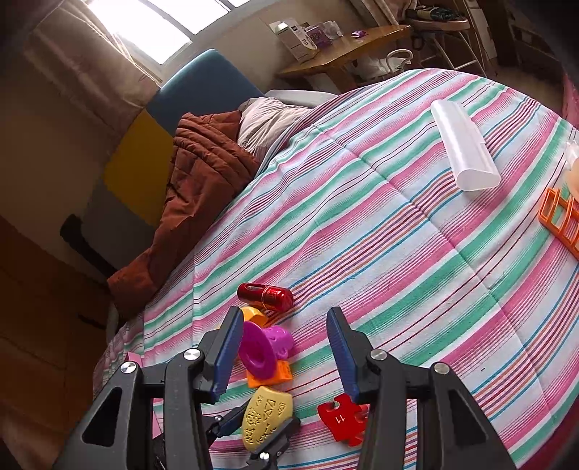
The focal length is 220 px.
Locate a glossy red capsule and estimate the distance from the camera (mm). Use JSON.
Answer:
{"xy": [266, 297], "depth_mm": 224}

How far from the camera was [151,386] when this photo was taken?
0.198 feet

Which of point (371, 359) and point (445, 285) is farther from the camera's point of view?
point (445, 285)

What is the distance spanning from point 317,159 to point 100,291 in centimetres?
167.9

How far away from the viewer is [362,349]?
8.1cm

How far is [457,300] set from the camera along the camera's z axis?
0.432 ft

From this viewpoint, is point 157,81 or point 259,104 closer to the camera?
point 259,104

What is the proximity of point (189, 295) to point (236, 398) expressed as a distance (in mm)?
203

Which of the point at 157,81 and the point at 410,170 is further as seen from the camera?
the point at 157,81

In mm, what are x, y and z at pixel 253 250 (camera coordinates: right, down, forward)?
(-43, -3, 307)

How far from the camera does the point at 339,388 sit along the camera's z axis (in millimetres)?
156

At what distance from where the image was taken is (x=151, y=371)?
6.7cm

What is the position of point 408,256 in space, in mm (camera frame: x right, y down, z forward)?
(110, 4, 177)

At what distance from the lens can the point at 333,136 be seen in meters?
0.324

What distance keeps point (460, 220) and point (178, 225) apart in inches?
17.03

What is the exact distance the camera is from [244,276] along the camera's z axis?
0.294 meters

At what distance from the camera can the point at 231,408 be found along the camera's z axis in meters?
0.200

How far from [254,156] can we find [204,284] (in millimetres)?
293
